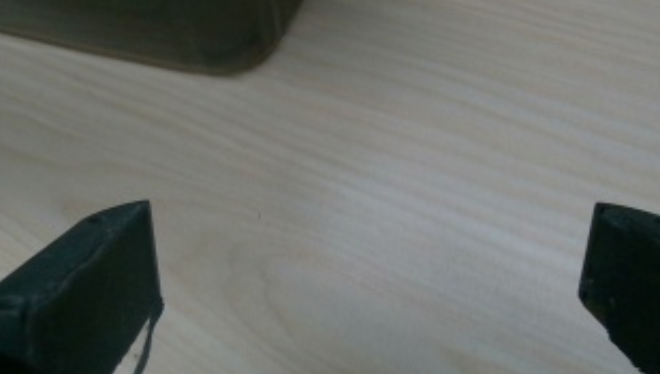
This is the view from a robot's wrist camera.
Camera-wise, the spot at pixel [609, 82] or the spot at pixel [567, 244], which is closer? The spot at pixel [567, 244]
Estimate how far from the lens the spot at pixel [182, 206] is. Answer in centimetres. Around 18.3 centimetres
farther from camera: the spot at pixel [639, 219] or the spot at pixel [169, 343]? The spot at pixel [169, 343]
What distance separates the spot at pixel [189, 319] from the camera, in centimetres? Around 15.9 centimetres
